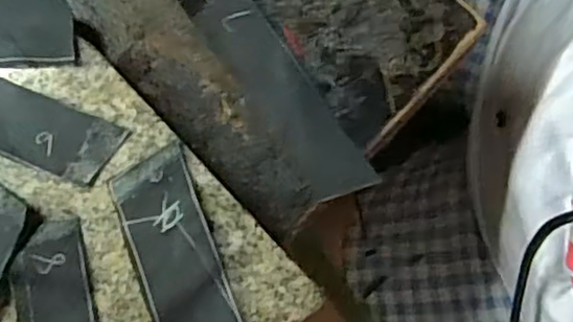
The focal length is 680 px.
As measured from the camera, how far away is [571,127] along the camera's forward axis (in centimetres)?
37.5

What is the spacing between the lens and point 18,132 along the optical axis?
28.5cm

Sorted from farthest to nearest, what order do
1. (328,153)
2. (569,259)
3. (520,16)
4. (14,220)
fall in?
(520,16), (569,259), (328,153), (14,220)

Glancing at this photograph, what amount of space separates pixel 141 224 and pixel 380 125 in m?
0.113

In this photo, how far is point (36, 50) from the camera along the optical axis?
288 mm

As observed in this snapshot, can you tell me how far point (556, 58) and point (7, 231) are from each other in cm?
30.0

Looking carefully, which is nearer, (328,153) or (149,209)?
(149,209)

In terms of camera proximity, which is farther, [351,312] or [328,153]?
[351,312]

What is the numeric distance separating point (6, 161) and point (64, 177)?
1.00 inches

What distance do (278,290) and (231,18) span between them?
0.409ft

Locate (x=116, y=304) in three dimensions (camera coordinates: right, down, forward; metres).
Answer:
(-0.067, 0.056, 0.275)

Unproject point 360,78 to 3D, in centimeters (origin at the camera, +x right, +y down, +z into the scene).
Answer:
(3.4, -3.8, 31.1)

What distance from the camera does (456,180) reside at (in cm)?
50.0

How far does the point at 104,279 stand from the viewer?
10.85 inches

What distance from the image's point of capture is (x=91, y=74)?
0.290 meters

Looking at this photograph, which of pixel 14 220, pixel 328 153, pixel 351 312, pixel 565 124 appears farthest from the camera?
pixel 351 312

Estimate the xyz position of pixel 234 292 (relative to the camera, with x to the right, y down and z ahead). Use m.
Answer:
(-0.021, 0.052, 0.276)

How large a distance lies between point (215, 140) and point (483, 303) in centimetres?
24.8

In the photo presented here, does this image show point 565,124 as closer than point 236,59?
No

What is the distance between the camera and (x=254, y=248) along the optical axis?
0.279 m

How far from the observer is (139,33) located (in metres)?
0.313

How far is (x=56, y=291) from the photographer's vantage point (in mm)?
273

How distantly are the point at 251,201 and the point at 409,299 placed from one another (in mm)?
223
